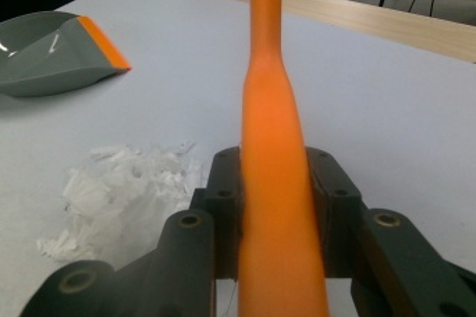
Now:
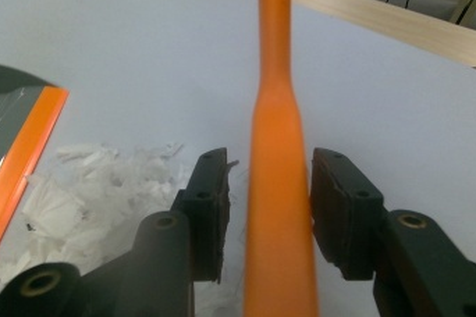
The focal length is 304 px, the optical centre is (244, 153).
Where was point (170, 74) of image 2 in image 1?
[186, 82]
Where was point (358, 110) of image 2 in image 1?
[353, 106]
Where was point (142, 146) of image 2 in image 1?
[159, 143]
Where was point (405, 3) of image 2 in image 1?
[429, 9]
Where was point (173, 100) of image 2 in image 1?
[187, 105]
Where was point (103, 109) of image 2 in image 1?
[128, 114]
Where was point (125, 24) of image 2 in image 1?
[150, 42]
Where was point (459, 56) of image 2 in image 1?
[463, 53]
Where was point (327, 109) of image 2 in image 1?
[324, 106]
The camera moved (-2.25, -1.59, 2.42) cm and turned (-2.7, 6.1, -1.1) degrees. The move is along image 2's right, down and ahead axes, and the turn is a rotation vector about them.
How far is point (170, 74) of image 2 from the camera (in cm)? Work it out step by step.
In image 1: (186, 82)
Lens distortion: small
With the camera's turn undone = (186, 82) rotated by (2.7, -6.1, 1.1) degrees = (152, 63)
Disparity in x = 152 - 170 = -18 px
Pixels from centre = 152 - 244 = -92 px
Depth = (focal length × move right - pixels from centre × move ahead) / disparity = (304 × (-2.25) - (-92) × 2.42) / (-18) = (-684 - (-222.64)) / (-18) = -461.36 / (-18) = 25.6 cm
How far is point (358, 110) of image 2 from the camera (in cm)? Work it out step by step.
In image 1: (353, 106)
Lens distortion: small
With the camera's turn undone = (353, 106) rotated by (2.7, -6.1, 1.1) degrees = (319, 95)
Disparity in x = 319 - 358 = -39 px
Pixels from centre = 319 - 244 = 75 px
Depth = (focal length × move right - pixels from centre × move ahead) / disparity = (304 × (-2.25) - 75 × 2.42) / (-39) = (-684 - 181.5) / (-39) = -865.5 / (-39) = 22.2 cm
